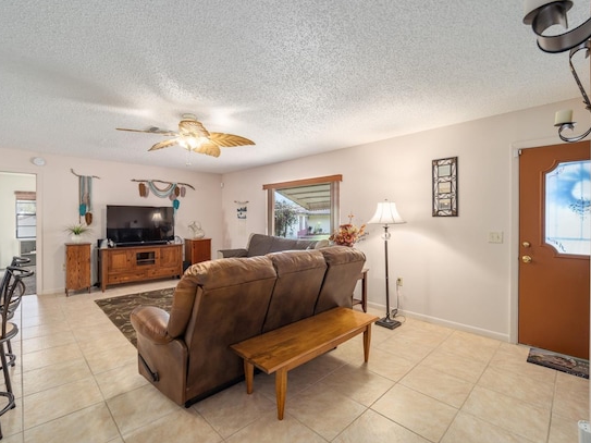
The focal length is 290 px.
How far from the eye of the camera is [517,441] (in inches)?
70.7

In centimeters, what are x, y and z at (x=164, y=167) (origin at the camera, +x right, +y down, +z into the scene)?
(-283, -117, 614)

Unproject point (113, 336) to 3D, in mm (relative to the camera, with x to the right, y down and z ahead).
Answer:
(-2012, 1273, 3109)

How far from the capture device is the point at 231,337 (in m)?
2.04

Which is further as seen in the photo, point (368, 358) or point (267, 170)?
point (267, 170)

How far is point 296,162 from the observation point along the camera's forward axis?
5427 mm

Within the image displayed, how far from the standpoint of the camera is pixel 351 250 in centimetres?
280

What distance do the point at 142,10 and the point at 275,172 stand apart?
4268 millimetres

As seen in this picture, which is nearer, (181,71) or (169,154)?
(181,71)

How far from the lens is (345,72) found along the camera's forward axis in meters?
2.31

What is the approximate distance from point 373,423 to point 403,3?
2.50m

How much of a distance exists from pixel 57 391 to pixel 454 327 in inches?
155

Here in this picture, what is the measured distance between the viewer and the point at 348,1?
159 centimetres

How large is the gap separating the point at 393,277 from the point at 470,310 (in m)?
0.97

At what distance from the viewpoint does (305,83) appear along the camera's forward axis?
248cm

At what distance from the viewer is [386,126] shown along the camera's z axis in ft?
11.9

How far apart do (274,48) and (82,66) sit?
4.84 feet

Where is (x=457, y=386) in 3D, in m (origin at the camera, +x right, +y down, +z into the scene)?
(1.26, 1.29, 2.33)

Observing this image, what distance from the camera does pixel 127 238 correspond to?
5.56 metres

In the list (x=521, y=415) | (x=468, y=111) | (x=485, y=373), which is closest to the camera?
(x=521, y=415)

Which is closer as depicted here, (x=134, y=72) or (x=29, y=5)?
(x=29, y=5)

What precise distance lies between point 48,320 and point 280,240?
3389 mm

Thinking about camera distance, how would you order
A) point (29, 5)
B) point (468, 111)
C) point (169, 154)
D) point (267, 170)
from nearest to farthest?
point (29, 5), point (468, 111), point (169, 154), point (267, 170)
